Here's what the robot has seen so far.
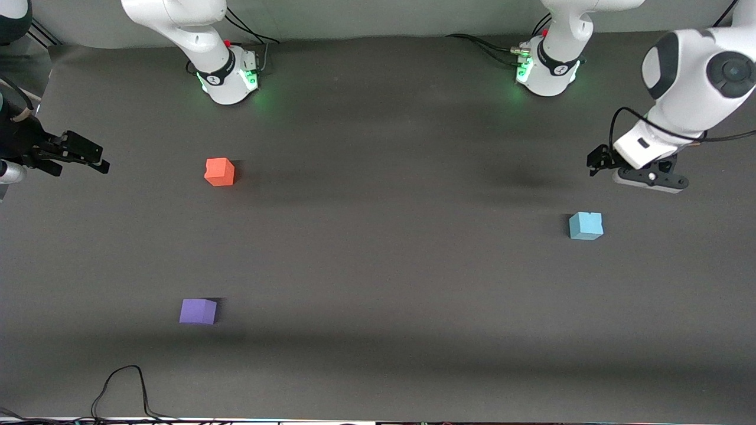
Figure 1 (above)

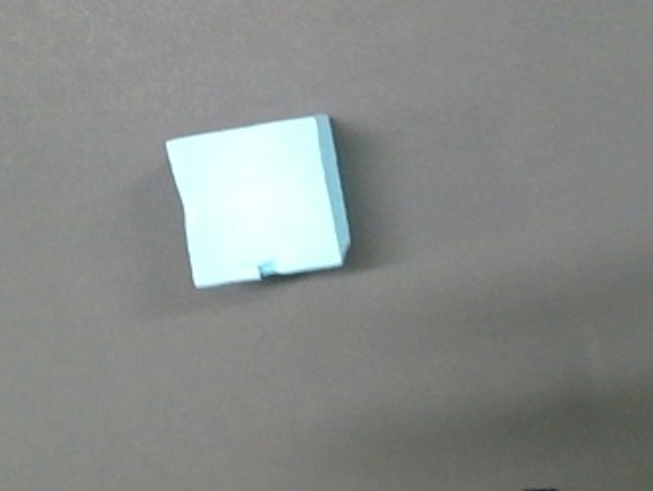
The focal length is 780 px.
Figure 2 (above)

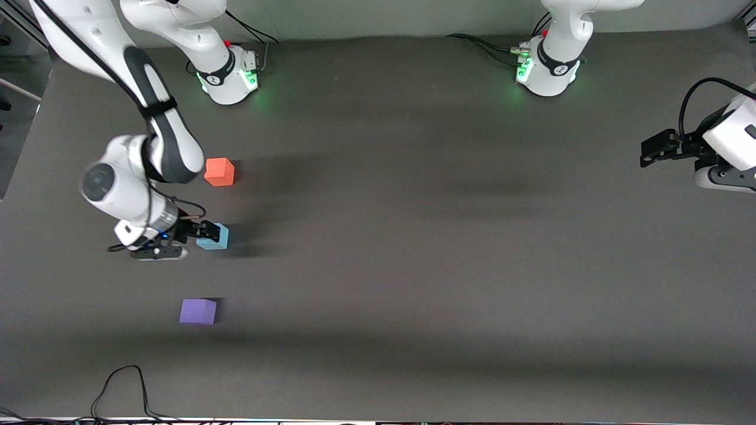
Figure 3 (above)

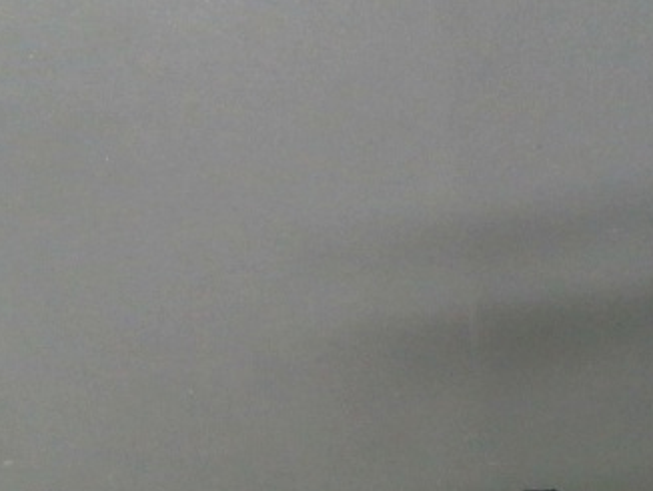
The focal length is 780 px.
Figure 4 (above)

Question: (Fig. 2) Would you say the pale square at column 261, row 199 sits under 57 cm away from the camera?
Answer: yes

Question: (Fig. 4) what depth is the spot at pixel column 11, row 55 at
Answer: roughly 54.4 cm

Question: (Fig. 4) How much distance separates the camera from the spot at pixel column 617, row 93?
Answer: roughly 53.5 cm

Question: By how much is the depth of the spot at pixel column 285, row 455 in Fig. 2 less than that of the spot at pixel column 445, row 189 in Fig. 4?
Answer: 17.7 cm

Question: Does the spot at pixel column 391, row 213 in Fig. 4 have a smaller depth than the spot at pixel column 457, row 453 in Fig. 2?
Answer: no

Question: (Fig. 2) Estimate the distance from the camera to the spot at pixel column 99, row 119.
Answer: roughly 36.2 cm

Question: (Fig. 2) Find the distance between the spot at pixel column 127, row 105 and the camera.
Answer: roughly 36.0 cm

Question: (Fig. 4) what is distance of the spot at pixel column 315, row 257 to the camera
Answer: roughly 57.2 cm

